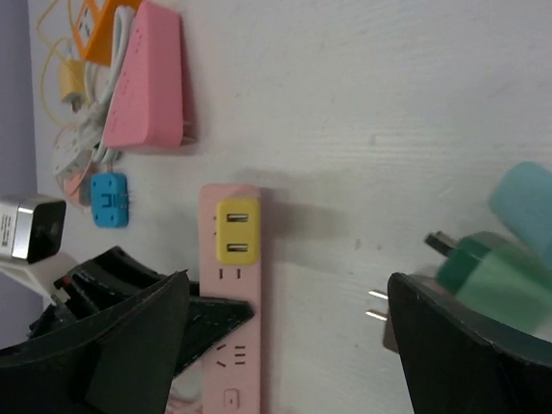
<question>To carry the yellow USB plug located at (x=238, y=216) over to the green plug located at (x=500, y=281), should the arm head toward the left side of the frame?</question>
<answer>No.</answer>
<question>If I tell a helper to swap the yellow USB plug located at (x=238, y=216) with the green plug located at (x=500, y=281), in which direction would they carry the green plug located at (x=500, y=281) across the image, right or left?</question>
<answer>Left.</answer>
<question>If a waterline drawn on the image rose steadily from its bottom edge, which of the green plug located at (x=500, y=281) or the yellow USB plug located at (x=238, y=216) would it reach last?</question>
<answer>The yellow USB plug.</answer>
